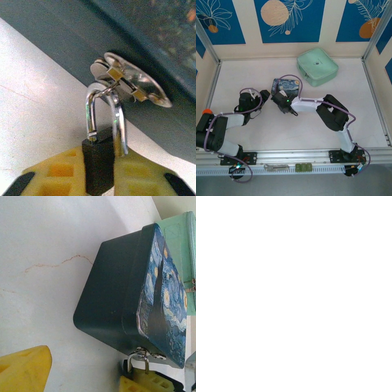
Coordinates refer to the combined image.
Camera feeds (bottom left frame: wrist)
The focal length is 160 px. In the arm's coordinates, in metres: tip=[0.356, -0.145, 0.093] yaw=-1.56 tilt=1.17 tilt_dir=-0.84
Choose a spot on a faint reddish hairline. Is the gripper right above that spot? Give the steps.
Faint reddish hairline: pixel (63, 261)
Going straight down, the gripper lands at: (41, 346)
Gap right in the picture ≈ 0.014 m
Gap up in the picture ≈ 0.080 m
Picture right, in the arm's axes = (cos(yaw), sin(yaw)) = (cos(-1.56), sin(-1.56)) = (0.011, -1.000)
Picture up, in the arm's axes = (-sin(yaw), cos(yaw)) = (1.000, 0.011)
Move = gap right × picture right + gap up × picture up = 0.014 × (0.011, -1.000) + 0.080 × (1.000, 0.011) = (0.080, -0.013) m
Goal = tip + move = (0.356, -0.145) + (0.080, -0.013) = (0.436, -0.158) m
Length of the move = √(0.080² + (-0.013)²) = 0.081 m
Lined up (within 0.02 m)? 0.081 ≥ 0.02, so no
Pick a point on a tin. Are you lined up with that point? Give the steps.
Tin: pixel (112, 301)
Going straight down, the gripper lands at: (41, 346)
Gap right in the picture ≈ 0.036 m
Gap up in the picture ≈ 0.039 m
Picture right, in the arm's axes = (cos(yaw), sin(yaw)) = (cos(-1.56), sin(-1.56)) = (0.011, -1.000)
Picture up, in the arm's axes = (-sin(yaw), cos(yaw)) = (1.000, 0.011)
Move = gap right × picture right + gap up × picture up = 0.036 × (0.011, -1.000) + 0.039 × (1.000, 0.011) = (0.039, -0.036) m
Goal = tip + move = (0.356, -0.145) + (0.039, -0.036) = (0.395, -0.181) m
Length of the move = √(0.039² + (-0.036)²) = 0.053 m
Lined up (within 0.02 m)? 0.053 ≥ 0.02, so no
